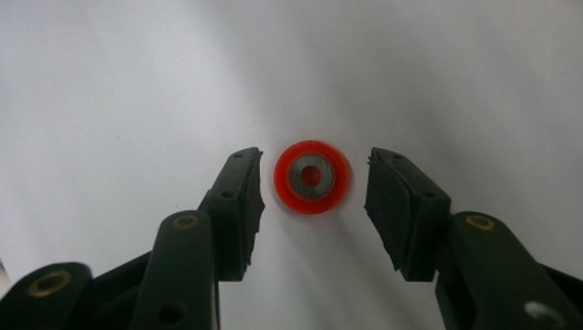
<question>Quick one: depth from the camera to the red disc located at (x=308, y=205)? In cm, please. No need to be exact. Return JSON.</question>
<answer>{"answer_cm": 12}</answer>
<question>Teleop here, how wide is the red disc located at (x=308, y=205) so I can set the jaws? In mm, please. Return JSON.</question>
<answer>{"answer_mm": 29}</answer>
